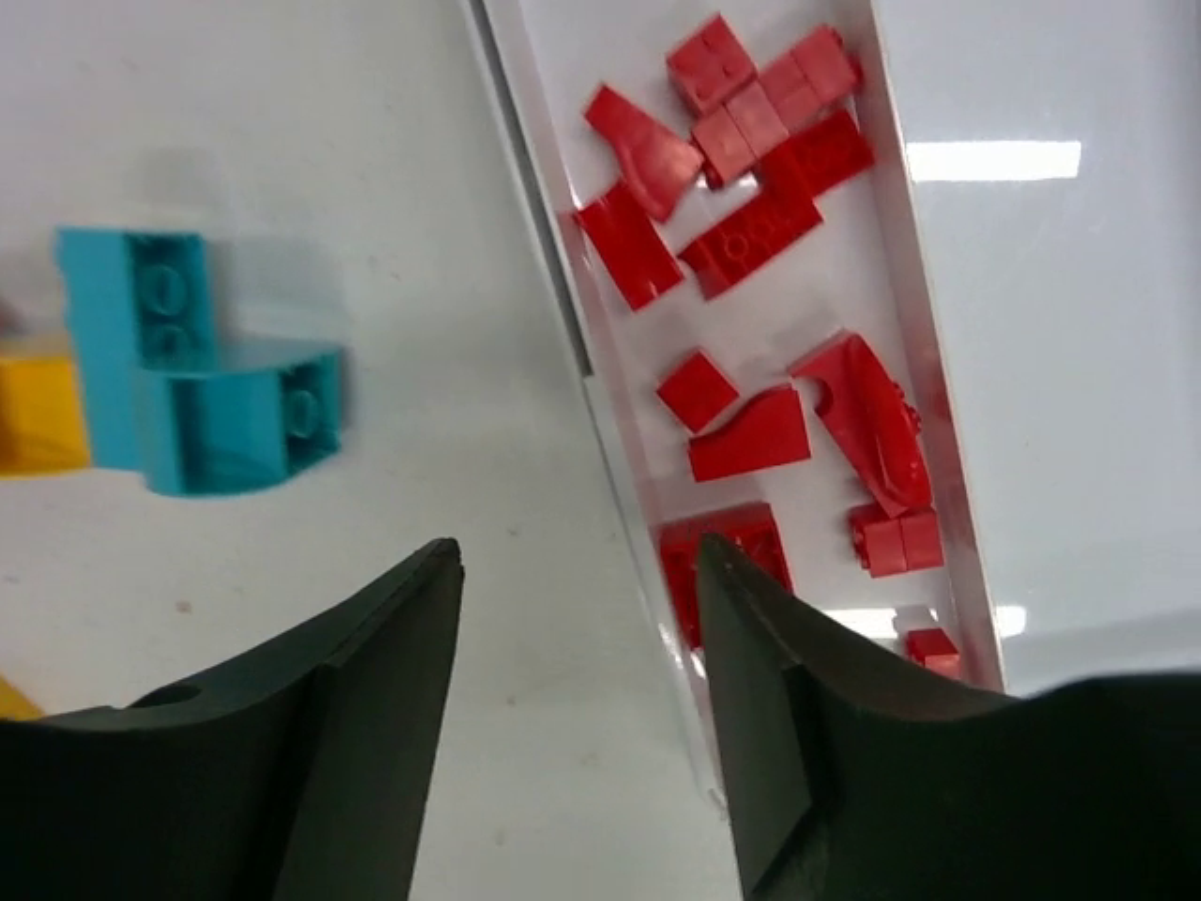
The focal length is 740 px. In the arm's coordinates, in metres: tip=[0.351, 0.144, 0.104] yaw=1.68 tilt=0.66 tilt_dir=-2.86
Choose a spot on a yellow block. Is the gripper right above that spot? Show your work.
Yellow block: at (44, 432)
Where the gripper would land: (619, 465)
Gap right in the image ~ -0.148 m
Gap up in the image ~ 0.016 m
Image right, in the arm's axes = (cos(yaw), sin(yaw)) = (cos(1.68), sin(1.68)) = (-0.109, 0.994)
Image up, in the arm's axes = (-sin(yaw), cos(yaw)) = (-0.994, -0.109)
Move = gap right * image right + gap up * image up = -0.148 * (-0.109, 0.994) + 0.016 * (-0.994, -0.109) = (0.000, -0.149) m
Goal = tip + move = (0.351, 0.144) + (0.000, -0.149) = (0.351, -0.005) m
Distance to move = sqrt(0.000**2 + (-0.149)**2) = 0.149 m
Lined up (within 0.02 m)? 0.149 >= 0.02, so no
